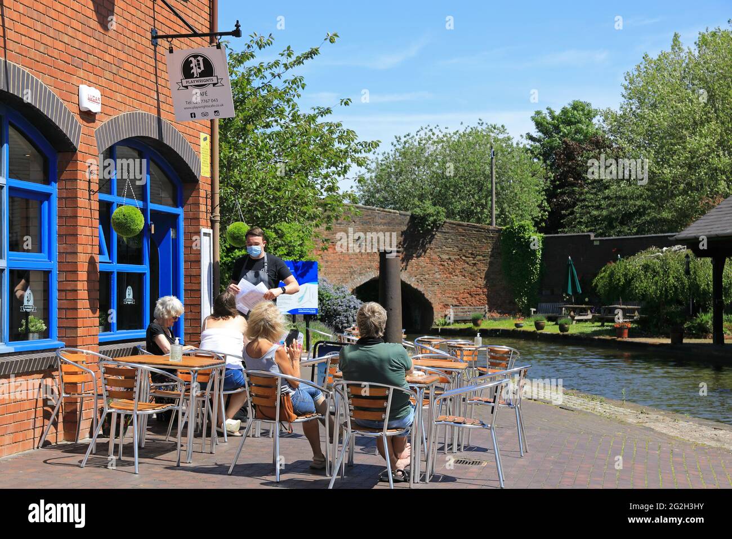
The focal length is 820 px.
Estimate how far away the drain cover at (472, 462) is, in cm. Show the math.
Edges: (453, 461), (486, 463)
True size ≈ 26.0 cm
Apparent size = √((486 - 453)² + (463 - 461)²) = 33 px
Depth = focal length × true size / apparent size = 820 × 26.0 / 33 = 646.1 cm
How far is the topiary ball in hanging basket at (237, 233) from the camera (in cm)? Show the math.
Edges: (237, 221), (237, 247)
True size ≈ 32.1 cm
Apparent size = 247 - 221 = 26 px
Depth = focal length × true size / apparent size = 820 × 32.1 / 26 = 1012.4 cm
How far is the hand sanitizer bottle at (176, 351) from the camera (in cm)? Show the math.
Edges: (177, 337), (174, 361)
True size ≈ 19.2 cm
Apparent size = √((177 - 174)² + (361 - 337)²) = 24 px
Depth = focal length × true size / apparent size = 820 × 19.2 / 24 = 656.0 cm
